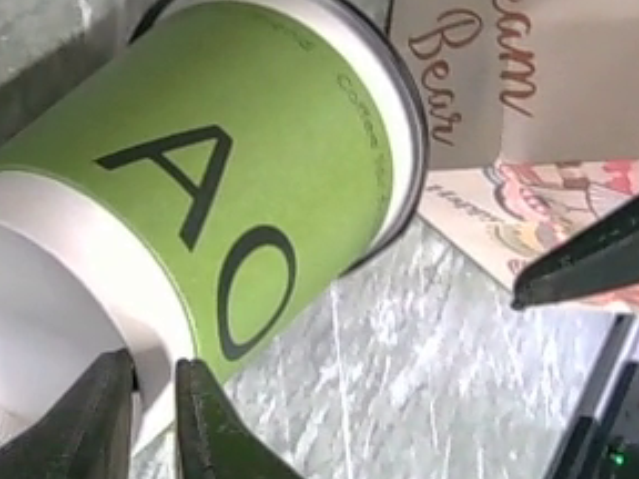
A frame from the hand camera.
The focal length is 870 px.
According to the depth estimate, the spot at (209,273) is 161mm from the camera.
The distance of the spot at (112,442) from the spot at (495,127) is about 247mm.
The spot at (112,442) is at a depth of 119mm.
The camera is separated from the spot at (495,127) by 337mm.
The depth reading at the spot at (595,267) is 209mm.
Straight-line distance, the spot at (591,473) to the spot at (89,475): 570mm.
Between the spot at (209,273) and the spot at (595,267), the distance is 95mm.
